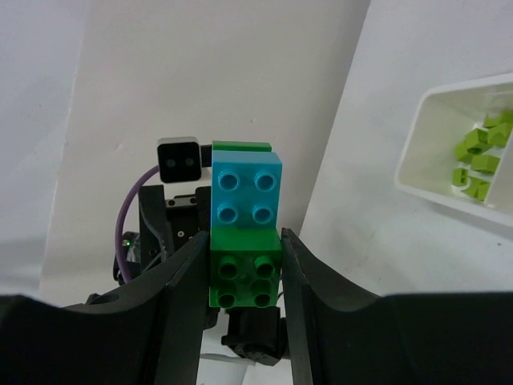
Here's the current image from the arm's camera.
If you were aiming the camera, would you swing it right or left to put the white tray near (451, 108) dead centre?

right

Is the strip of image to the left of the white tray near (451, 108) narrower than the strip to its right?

no

